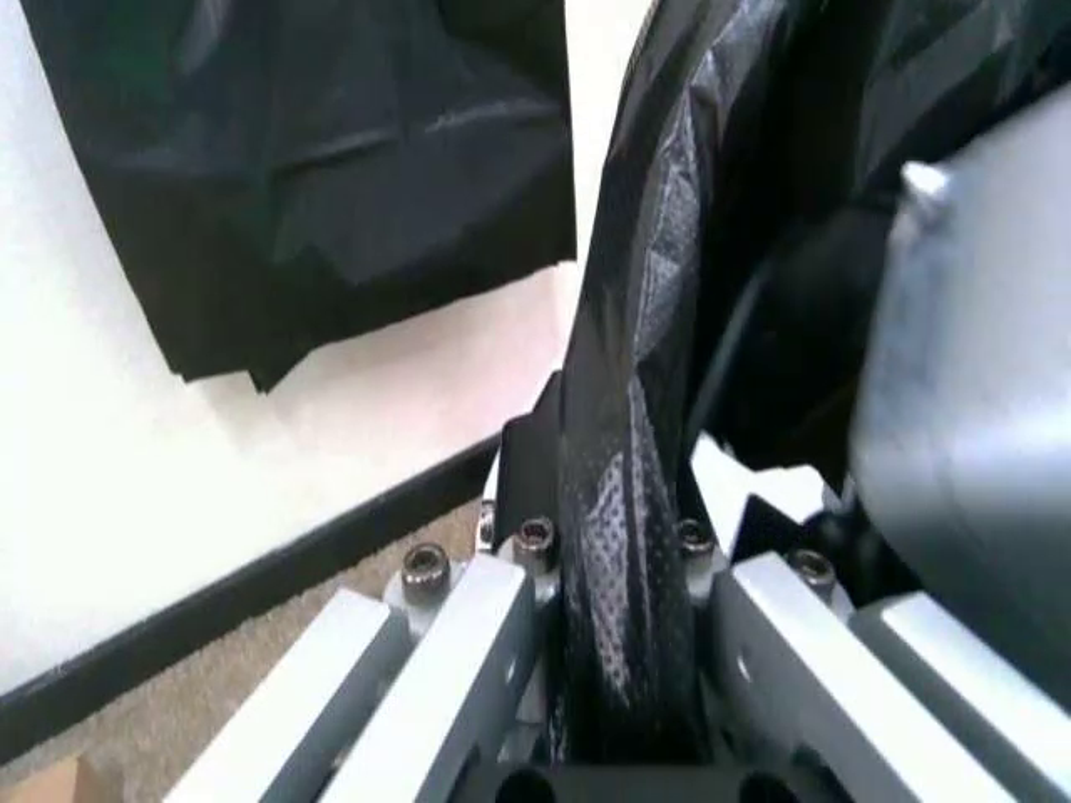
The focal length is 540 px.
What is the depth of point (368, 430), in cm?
53.1
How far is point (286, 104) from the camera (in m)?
0.334
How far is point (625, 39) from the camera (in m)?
0.489
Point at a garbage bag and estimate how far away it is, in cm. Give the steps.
Position in the image: (313, 171)
Endpoints: (92, 194), (571, 194)
Span in the image = 571 - 92 = 479 px
Real span ≈ 31.9 cm
Depth = focal length · real span / span in the image = 540 · 31.9 / 479 = 36.0 cm
